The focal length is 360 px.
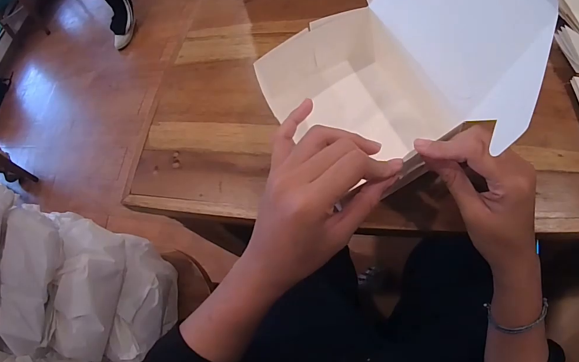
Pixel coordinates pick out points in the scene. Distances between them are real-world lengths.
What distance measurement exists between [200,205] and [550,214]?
1.173 ft

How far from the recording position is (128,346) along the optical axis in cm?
47.7

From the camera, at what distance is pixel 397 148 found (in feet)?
1.12

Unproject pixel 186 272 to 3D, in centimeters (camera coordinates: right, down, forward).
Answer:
(-20.2, 17.6, 66.4)

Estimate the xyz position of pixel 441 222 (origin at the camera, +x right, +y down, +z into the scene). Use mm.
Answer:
(138, 39, 310)

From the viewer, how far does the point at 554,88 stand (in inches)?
12.73

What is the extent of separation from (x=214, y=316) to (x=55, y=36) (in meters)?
2.69

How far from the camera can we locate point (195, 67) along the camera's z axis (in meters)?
0.46

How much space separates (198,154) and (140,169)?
0.08 metres

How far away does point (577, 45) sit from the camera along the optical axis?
303 mm

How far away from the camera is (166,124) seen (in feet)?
1.42

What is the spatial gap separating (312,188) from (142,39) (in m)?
1.78

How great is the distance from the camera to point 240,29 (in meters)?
0.46

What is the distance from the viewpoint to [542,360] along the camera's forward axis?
26.3 cm

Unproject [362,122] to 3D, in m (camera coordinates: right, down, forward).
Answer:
(0.075, -0.061, 0.366)

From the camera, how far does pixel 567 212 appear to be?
0.913 ft
